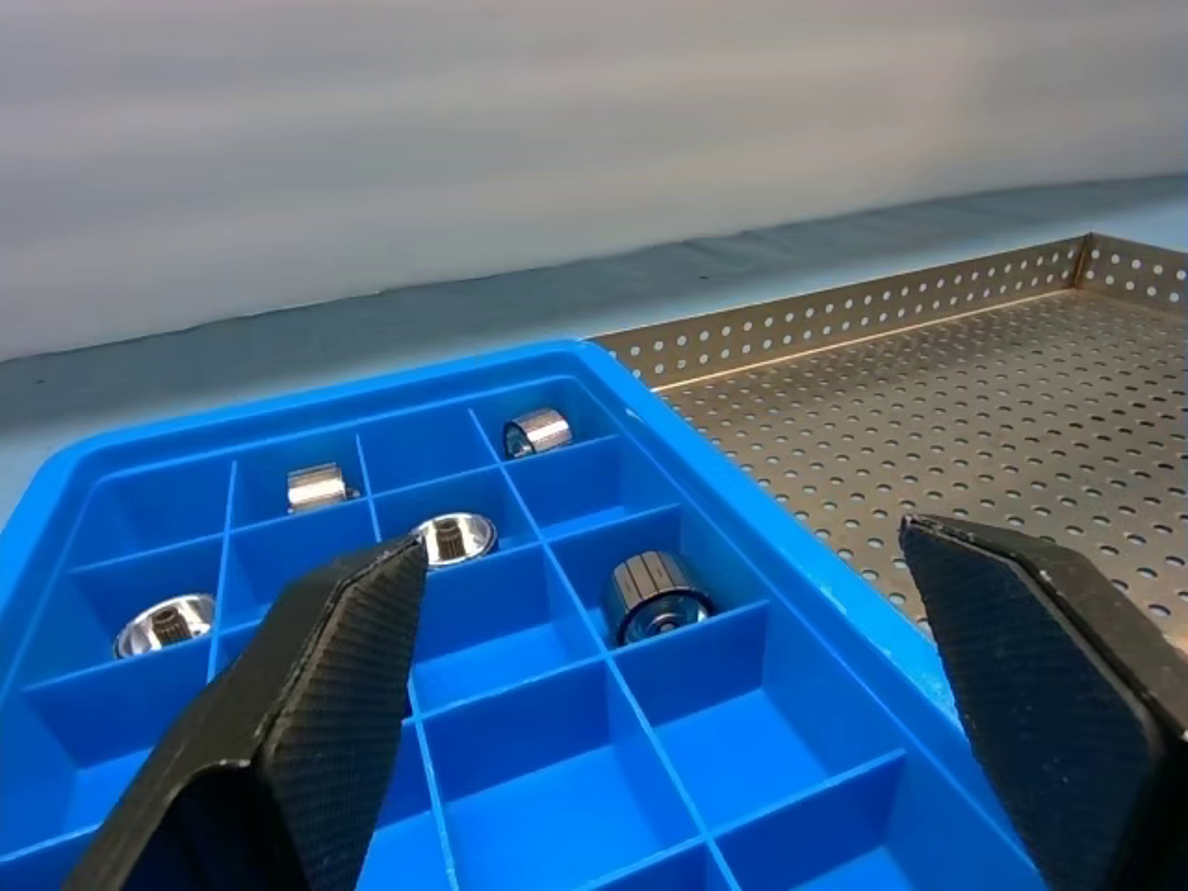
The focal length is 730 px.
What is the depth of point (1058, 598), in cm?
7.3
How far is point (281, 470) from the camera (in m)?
0.323
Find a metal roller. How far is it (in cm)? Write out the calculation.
Location: (654, 598)
Edge pixels: (604, 609), (694, 579)
Size in the image = √((694 - 604)² + (609 - 579)²) = 95 px
Real size ≈ 3.3 cm
Depth = focal length × real size / size in the image = 730 × 3.3 / 95 = 25.4 cm
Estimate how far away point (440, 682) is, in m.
0.250
